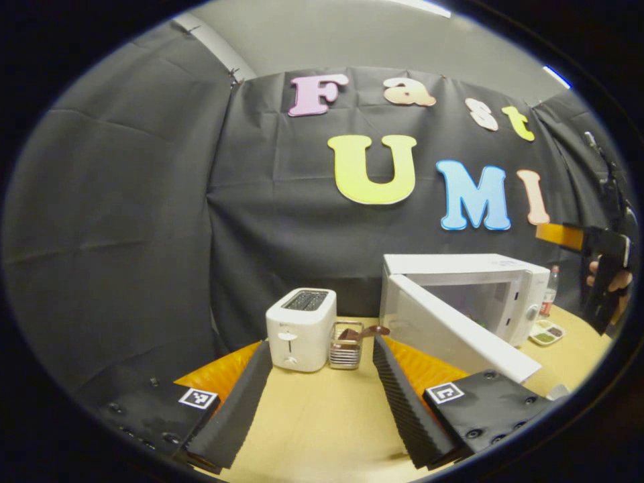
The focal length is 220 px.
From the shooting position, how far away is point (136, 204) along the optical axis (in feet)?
1.489

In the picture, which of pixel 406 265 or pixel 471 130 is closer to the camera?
pixel 406 265

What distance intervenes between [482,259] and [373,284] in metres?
0.396

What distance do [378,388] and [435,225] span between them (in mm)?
653

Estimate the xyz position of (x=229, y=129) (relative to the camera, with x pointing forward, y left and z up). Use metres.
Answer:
(0.796, 0.419, 0.587)

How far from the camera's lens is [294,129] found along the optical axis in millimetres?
791

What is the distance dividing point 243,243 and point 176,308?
0.379 metres

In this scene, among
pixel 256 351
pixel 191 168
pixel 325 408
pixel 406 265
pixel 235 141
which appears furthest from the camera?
pixel 235 141

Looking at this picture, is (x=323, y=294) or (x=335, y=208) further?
(x=335, y=208)

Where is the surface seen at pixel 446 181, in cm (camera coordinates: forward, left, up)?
(71.6, -49.2, 27.1)

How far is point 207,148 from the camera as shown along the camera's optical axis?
0.738 meters

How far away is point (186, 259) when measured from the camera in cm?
64.5

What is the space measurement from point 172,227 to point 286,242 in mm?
415

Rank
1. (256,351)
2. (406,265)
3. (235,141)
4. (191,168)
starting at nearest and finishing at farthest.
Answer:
1. (256,351)
2. (406,265)
3. (191,168)
4. (235,141)

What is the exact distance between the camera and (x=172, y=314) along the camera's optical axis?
549 millimetres

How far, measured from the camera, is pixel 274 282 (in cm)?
79.5

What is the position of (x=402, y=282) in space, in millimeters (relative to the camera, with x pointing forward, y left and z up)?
(382, -154, -87)

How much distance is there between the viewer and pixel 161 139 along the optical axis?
0.507 metres

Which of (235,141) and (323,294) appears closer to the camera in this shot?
(323,294)

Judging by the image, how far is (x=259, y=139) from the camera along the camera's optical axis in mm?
792

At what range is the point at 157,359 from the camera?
0.430m

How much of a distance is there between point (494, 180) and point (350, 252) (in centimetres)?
74.6

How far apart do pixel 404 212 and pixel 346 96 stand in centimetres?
67.0
